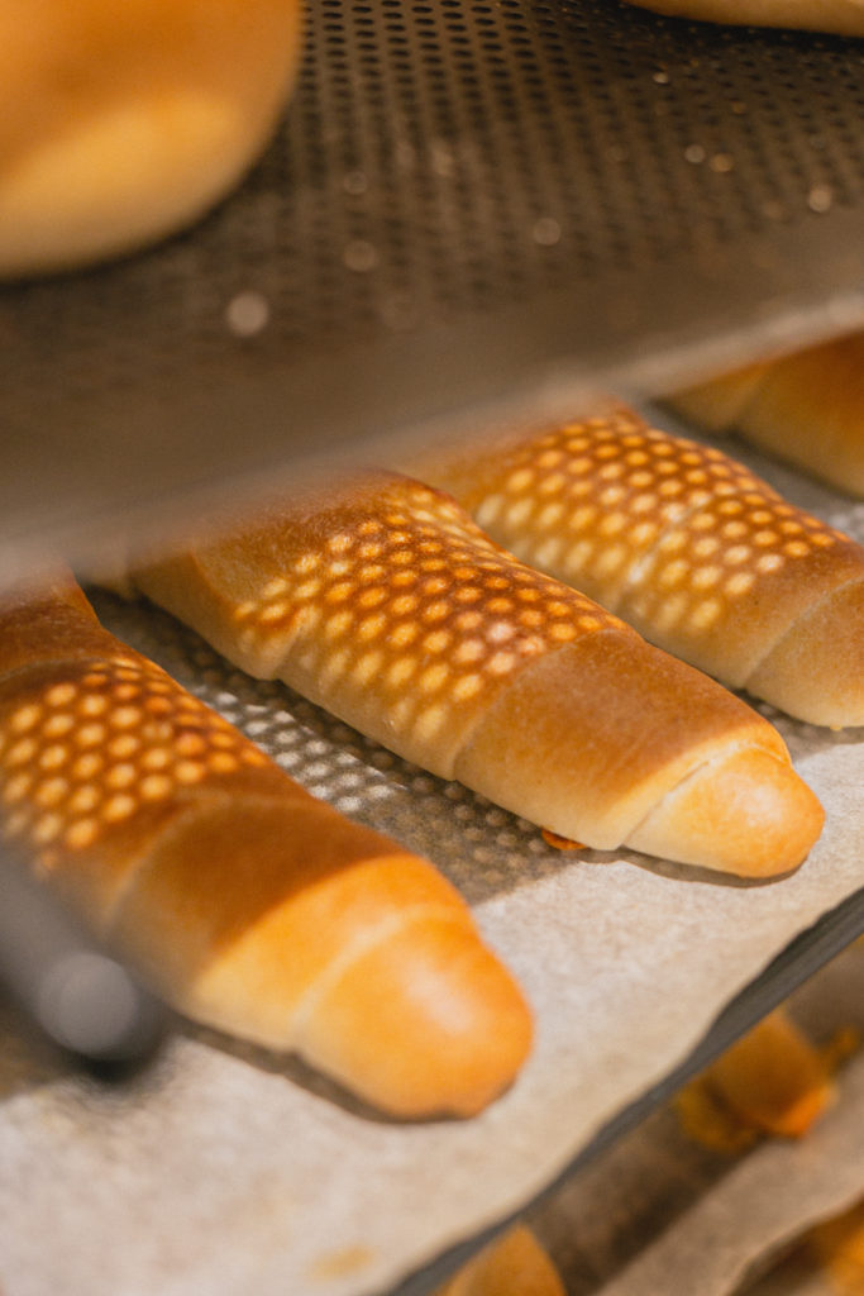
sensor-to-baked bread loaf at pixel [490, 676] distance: 37 cm.
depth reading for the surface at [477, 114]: 28 cm.
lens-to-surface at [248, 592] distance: 39 cm.
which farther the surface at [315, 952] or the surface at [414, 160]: The surface at [315, 952].
